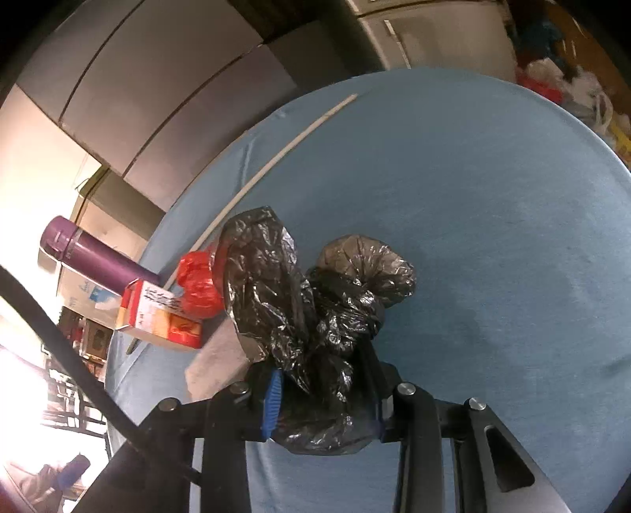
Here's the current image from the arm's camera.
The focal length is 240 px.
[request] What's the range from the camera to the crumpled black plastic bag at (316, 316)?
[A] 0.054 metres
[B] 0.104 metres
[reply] B
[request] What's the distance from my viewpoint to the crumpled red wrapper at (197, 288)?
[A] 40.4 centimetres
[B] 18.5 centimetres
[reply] B
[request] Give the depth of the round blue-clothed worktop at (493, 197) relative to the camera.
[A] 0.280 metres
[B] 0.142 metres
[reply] B
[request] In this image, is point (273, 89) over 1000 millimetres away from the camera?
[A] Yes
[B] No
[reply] B
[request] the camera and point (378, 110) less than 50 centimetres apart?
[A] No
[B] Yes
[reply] B
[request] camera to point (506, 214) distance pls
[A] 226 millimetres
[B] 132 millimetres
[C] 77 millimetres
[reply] B
